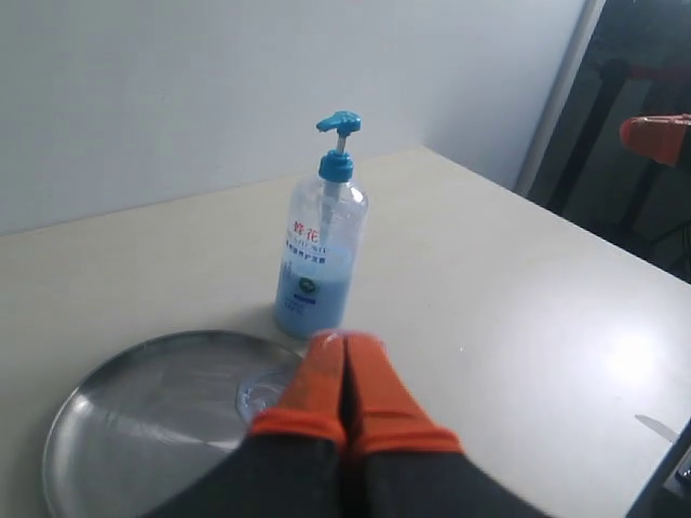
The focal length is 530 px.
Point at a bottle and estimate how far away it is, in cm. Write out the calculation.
Pixel: (322, 248)
Opposite edges: (289, 217), (359, 233)
Apparent size = √((359 − 289)² + (233 − 217)²) = 72 px
True size ≈ 7.6 cm
Distance from the camera = focal length × true size / apparent size = 530 × 7.6 / 72 = 55.9 cm
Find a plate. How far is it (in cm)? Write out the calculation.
Pixel: (152, 414)
Opposite edges: (45, 500), (261, 339)
Apparent size = √((261 − 45)² + (500 − 339)²) = 269 px
True size ≈ 23.6 cm
Distance from the camera = focal length × true size / apparent size = 530 × 23.6 / 269 = 46.5 cm
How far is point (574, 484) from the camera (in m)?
0.502
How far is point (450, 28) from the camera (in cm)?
104.8
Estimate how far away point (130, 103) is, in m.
0.704
